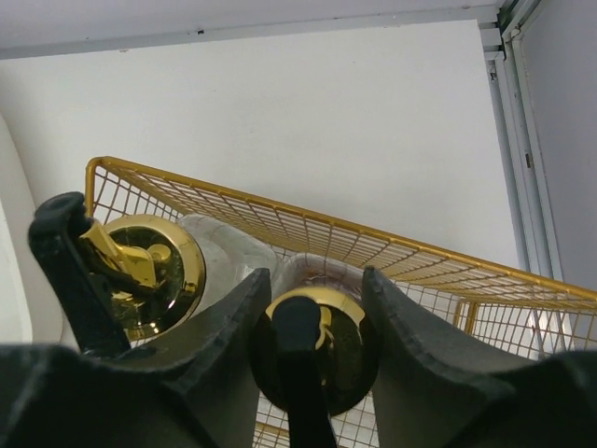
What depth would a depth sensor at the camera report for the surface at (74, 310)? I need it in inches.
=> 3.4 inches
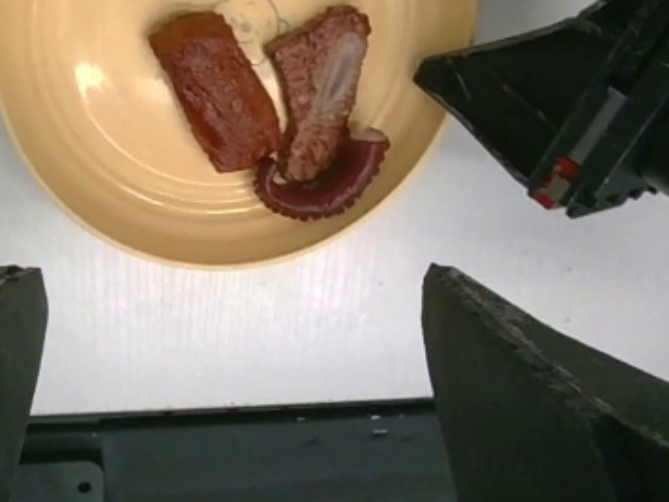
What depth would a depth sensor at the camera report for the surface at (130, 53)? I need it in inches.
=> 12.8 inches
